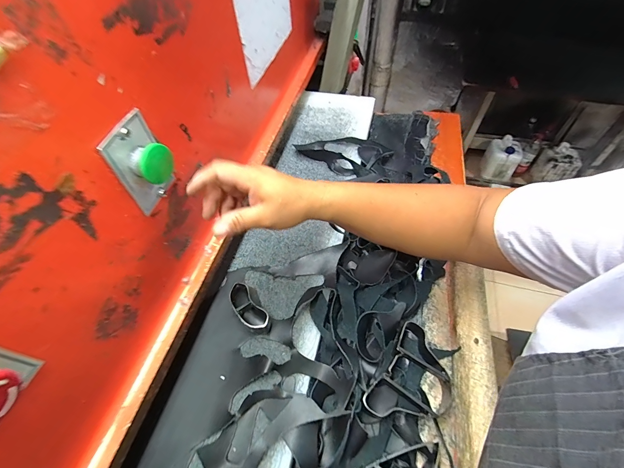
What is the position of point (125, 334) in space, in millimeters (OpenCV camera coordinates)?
(-199, 107, 327)

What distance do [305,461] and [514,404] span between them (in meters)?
0.230

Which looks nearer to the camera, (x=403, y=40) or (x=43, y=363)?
(x=43, y=363)

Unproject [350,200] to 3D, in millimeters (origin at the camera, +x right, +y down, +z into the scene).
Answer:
(44, -38, 349)

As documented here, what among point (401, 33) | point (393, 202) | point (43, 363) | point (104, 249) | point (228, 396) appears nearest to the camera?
point (43, 363)

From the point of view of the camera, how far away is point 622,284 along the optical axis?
0.661 feet

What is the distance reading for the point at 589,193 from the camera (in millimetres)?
263

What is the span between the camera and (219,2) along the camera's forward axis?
1.280 feet

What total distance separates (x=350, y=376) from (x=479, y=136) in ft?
7.064

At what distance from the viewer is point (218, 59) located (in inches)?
16.11

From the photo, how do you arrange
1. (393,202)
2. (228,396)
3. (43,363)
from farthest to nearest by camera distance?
(228,396)
(393,202)
(43,363)

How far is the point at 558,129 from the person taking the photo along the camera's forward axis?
1947mm

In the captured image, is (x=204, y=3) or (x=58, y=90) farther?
(x=204, y=3)

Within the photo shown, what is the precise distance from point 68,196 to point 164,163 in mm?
91

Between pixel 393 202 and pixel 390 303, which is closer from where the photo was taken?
pixel 393 202

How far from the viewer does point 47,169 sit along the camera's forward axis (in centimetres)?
22.0

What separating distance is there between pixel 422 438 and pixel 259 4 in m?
0.669

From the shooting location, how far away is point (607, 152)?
1.834 metres

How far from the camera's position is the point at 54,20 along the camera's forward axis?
0.678 ft

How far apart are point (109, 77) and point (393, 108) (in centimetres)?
214.9

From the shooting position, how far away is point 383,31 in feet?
5.525

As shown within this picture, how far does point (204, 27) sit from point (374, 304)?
1.408 feet

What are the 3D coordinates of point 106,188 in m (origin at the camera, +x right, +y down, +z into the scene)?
(-0.182, -0.040, 0.271)
